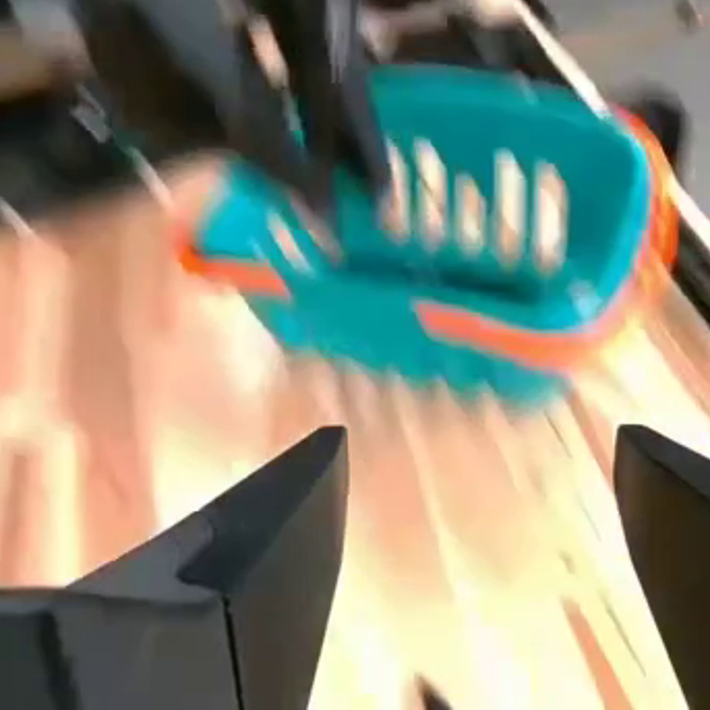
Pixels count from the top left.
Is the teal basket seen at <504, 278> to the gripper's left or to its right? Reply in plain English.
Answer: The teal basket seen at <504, 278> is positioned to the gripper's right.
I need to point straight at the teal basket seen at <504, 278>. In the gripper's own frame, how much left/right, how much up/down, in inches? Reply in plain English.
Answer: In the gripper frame, pointing the fingers straight at the teal basket seen at <504, 278> calls for a shift of 1.5 in right and 2.0 in down.
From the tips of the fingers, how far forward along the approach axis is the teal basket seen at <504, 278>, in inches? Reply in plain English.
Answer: In the pointing direction, the distance still to close between the jaws and the teal basket seen at <504, 278> is 11.5 in.
